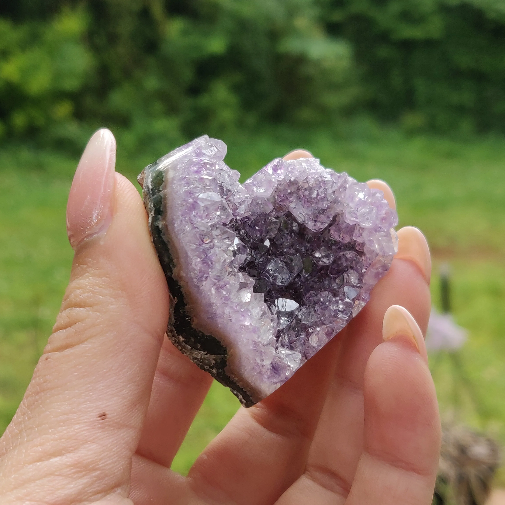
grip width for the amethyst geode heart: 4.9 cm
lens-to-amethyst geode heart distance: 16.5 cm
